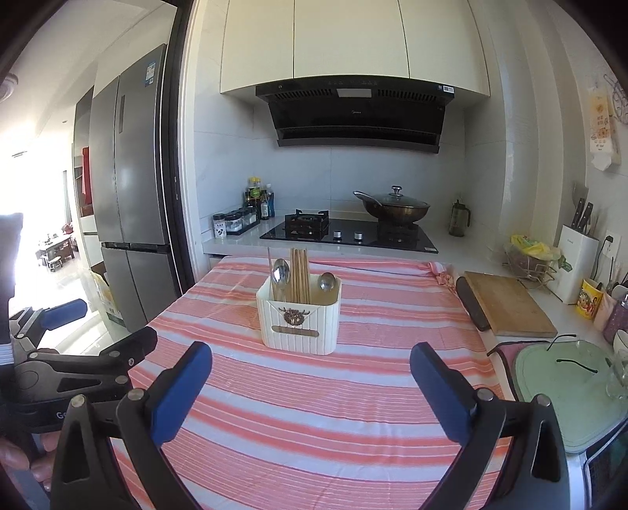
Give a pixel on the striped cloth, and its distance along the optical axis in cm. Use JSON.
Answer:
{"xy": [314, 412], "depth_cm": 35.7}

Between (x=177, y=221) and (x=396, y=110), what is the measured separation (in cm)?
114.7

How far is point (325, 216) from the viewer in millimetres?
1219

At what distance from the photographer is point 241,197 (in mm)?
1304

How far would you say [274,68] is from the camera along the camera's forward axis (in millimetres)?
801

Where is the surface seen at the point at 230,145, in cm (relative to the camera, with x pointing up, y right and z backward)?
(66.5, -42.2, -110.7)

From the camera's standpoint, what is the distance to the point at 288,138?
120.5 centimetres

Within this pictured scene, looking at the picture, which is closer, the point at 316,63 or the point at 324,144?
the point at 316,63

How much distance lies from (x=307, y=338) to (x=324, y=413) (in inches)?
6.30

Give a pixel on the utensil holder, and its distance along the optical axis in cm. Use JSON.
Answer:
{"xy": [300, 318], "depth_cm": 45.3}

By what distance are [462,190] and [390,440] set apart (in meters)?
1.34

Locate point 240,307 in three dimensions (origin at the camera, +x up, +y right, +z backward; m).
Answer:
(-0.100, -0.191, -0.646)

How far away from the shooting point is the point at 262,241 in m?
1.01

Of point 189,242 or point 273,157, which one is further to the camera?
point 273,157

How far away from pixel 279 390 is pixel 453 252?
0.87m

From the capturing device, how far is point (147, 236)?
1.03 metres

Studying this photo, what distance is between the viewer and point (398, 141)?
3.525 ft

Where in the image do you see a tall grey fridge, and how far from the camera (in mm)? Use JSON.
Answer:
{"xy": [130, 196], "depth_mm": 966}

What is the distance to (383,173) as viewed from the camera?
125.2cm

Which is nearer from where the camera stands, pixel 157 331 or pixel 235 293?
pixel 157 331
